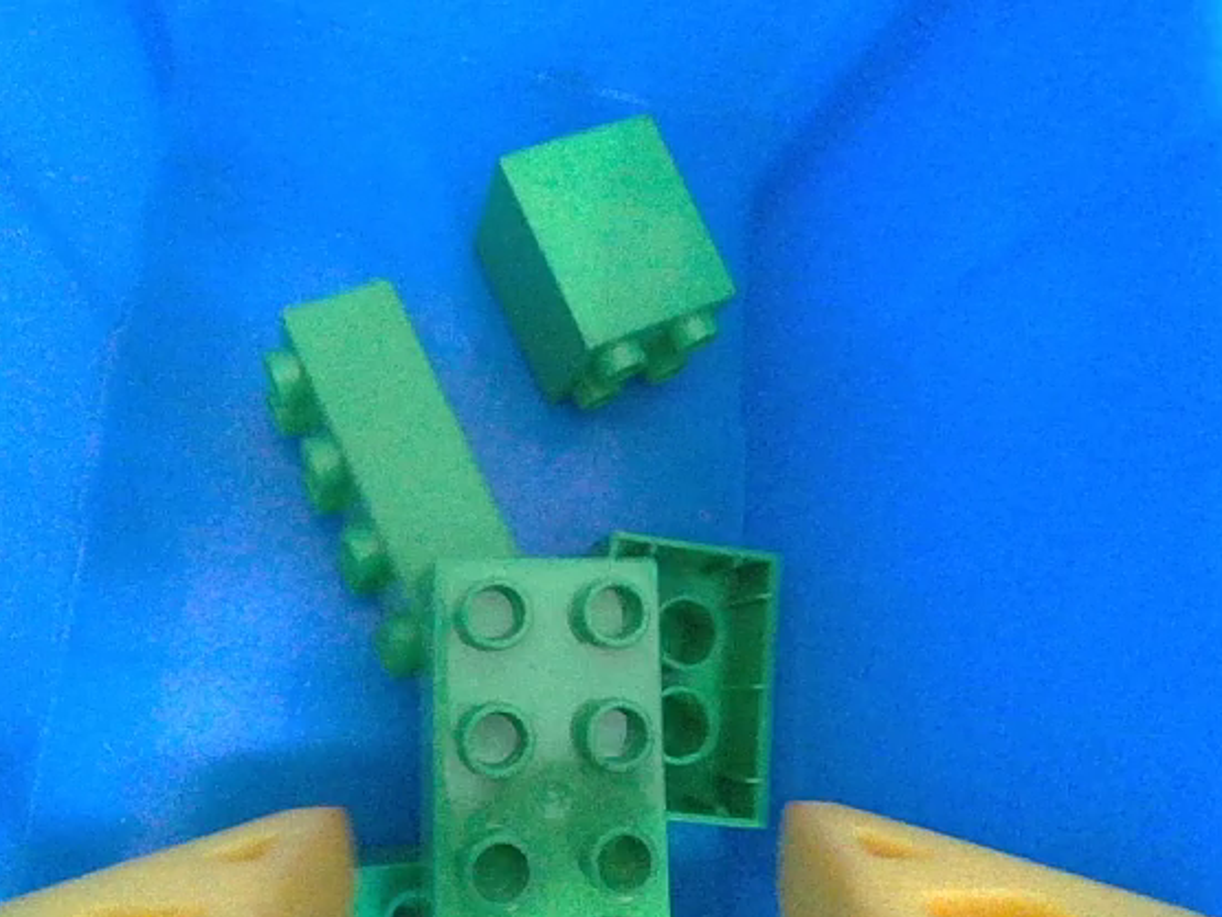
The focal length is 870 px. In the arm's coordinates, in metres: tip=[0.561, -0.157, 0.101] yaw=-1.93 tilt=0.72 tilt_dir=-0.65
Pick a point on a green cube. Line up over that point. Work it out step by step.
Green cube: pixel (605, 242)
Where the gripper would land: (518, 832)
Error right in the image ≈ 0.016 m
Error up in the image ≈ 0.097 m
Image right, in the arm's axes = (cos(yaw), sin(yaw)) = (cos(-1.93), sin(-1.93)) = (-0.352, -0.936)
Image up, in the arm's axes = (-sin(yaw), cos(yaw)) = (0.936, -0.352)
Move = error right · image right + error up · image up = 0.016 · (-0.352, -0.936) + 0.097 · (0.936, -0.352) = (0.085, -0.049) m
New position = tip + move = (0.561, -0.157) + (0.085, -0.049) = (0.646, -0.206) m
Distance to move = √(0.085² + (-0.049)²) = 0.098 m
Lined up before moving (within 0.02 m)? 0.098 ≥ 0.02, so no
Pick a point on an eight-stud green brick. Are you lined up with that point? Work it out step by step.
Eight-stud green brick: pixel (552, 812)
Where the gripper would land: (518, 832)
Error right in the image ≈ 0.004 m
Error up in the image ≈ 0.003 m
Image right, in the arm's axes = (cos(yaw), sin(yaw)) = (cos(-1.93), sin(-1.93)) = (-0.352, -0.936)
Image up, in the arm's axes = (-sin(yaw), cos(yaw)) = (0.936, -0.352)
Move = error right · image right + error up · image up = 0.004 · (-0.352, -0.936) + 0.003 · (0.936, -0.352) = (0.001, -0.005) m
New position = tip + move = (0.561, -0.157) + (0.001, -0.005) = (0.562, -0.162) m
Distance to move = √(0.001² + (-0.005)²) = 0.005 m
Lined up (within 0.02 m)? 0.005 < 0.02, so yes
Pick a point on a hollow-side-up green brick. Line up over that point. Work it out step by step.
Hollow-side-up green brick: pixel (715, 660)
Where the gripper would land: (518, 832)
Error right in the image ≈ 0.040 m
Error up in the image ≈ 0.026 m
Image right, in the arm's axes = (cos(yaw), sin(yaw)) = (cos(-1.93), sin(-1.93)) = (-0.352, -0.936)
Image up, in the arm's axes = (-sin(yaw), cos(yaw)) = (0.936, -0.352)
Move = error right · image right + error up · image up = 0.040 · (-0.352, -0.936) + 0.026 · (0.936, -0.352) = (0.010, -0.047) m
New position = tip + move = (0.561, -0.157) + (0.010, -0.047) = (0.571, -0.204) m
Distance to move = √(0.010² + (-0.047)²) = 0.048 m
Lined up before moving (within 0.02 m)? 0.048 ≥ 0.02, so no
